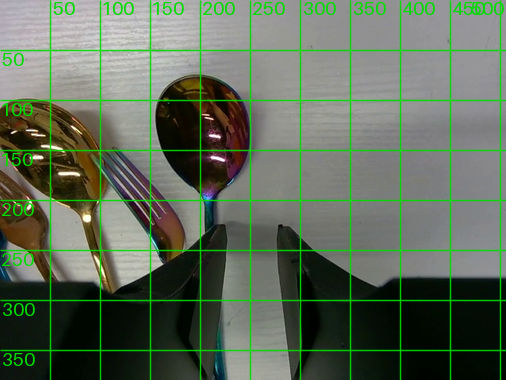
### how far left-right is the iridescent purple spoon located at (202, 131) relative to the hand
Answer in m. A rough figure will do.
0.02 left

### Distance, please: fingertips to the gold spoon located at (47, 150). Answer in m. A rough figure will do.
0.09

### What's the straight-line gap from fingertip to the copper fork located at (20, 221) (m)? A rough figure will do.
0.11

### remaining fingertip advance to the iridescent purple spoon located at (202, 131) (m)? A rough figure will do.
0.02

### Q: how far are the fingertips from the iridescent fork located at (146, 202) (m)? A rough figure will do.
0.05

